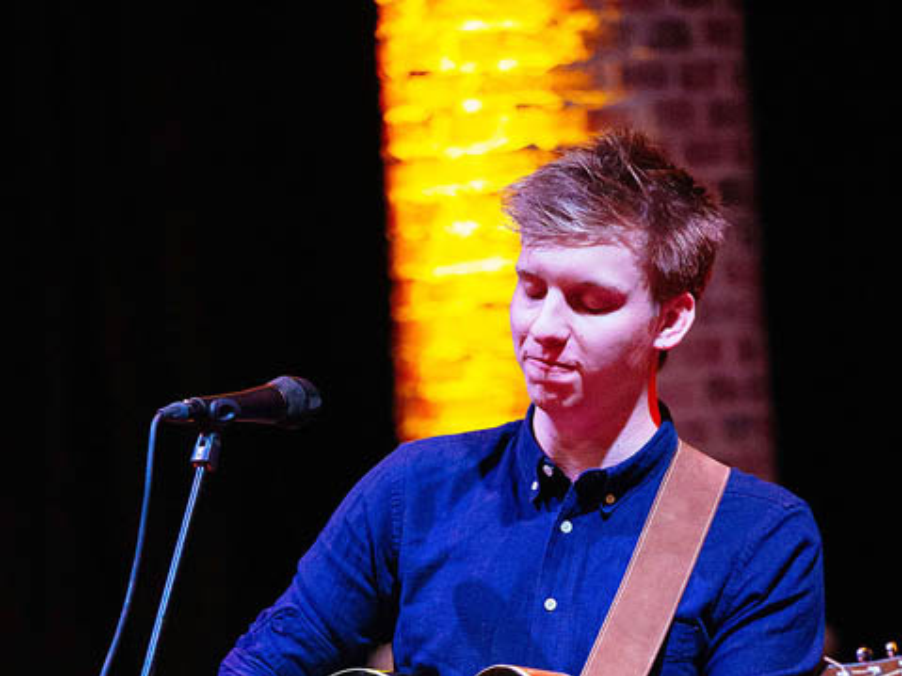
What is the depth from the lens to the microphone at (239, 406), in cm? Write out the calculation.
Opposite edges: (158, 410), (321, 401)
Physical size parallel to the image plane: about 23.4 cm
Size in pixels = sqrt((321 - 158)^2 + (410 - 401)^2) = 163 px
Focal length: about 3580 px
Distance from the camera = focal length * physical size / size in pixels = 3580 * 23.4 / 163 = 513.9 cm
